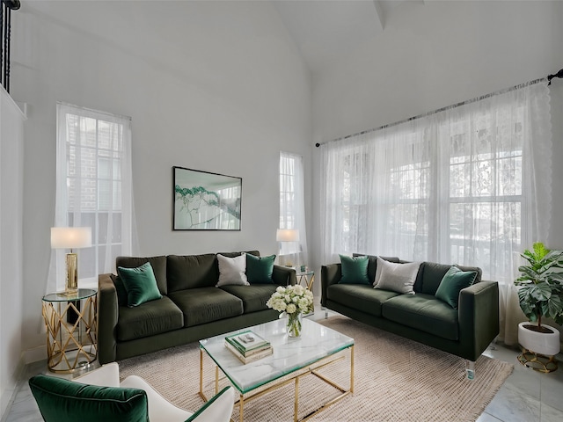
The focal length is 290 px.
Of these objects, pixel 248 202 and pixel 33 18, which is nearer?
pixel 33 18

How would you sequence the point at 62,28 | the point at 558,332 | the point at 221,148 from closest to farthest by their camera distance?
the point at 558,332 → the point at 62,28 → the point at 221,148

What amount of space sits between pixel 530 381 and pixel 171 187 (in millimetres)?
4103

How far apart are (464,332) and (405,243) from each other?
159cm

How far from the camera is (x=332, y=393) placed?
221cm

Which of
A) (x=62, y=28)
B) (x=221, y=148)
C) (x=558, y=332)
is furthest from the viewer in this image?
(x=221, y=148)

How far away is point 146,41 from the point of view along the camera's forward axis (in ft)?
11.7

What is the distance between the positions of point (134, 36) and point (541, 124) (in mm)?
4545

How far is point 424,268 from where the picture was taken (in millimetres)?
3424

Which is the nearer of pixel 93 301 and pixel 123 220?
pixel 93 301

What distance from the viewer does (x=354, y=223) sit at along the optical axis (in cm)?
461

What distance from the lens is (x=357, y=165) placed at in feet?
15.0

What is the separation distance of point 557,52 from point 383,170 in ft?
6.79

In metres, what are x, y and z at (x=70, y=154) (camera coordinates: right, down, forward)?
(-2.21, -0.60, 3.05)

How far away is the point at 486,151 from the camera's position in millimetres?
3209

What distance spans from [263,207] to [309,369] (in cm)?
293

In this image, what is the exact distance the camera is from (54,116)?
297 cm

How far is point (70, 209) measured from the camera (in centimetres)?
304

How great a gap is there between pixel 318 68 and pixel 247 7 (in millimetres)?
1516

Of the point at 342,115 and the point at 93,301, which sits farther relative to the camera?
the point at 342,115

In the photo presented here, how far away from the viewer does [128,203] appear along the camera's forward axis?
3391mm

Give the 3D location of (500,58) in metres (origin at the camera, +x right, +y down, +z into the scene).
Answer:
(2.38, -1.66, 3.17)

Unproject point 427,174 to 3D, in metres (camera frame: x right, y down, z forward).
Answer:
(1.86, -0.46, 3.69)
